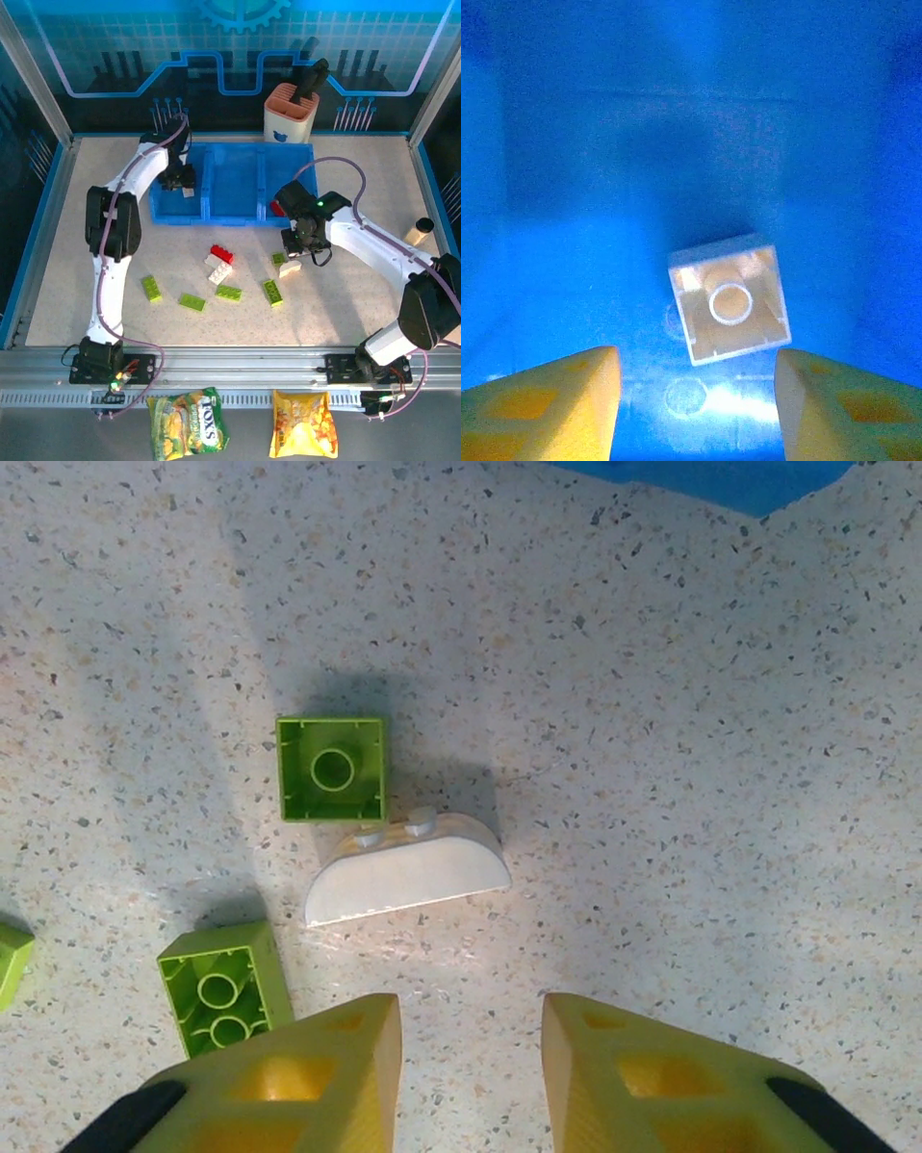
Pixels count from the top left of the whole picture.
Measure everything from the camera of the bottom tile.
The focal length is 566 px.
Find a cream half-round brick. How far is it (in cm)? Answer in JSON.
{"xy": [407, 880], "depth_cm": 16.8}
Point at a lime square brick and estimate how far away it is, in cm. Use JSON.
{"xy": [334, 767], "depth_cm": 17.6}
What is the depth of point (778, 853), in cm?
20.4
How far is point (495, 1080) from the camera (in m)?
0.22
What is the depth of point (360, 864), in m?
0.17
